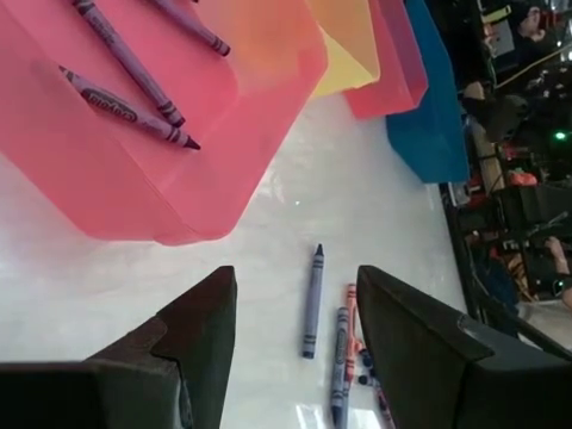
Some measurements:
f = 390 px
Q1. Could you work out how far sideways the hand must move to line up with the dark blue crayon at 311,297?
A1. I'd say 2.9 centimeters right.

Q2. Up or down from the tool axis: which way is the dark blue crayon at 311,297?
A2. Move the gripper down.

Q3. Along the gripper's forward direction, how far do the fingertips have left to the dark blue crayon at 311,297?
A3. 16.8 centimeters or so.

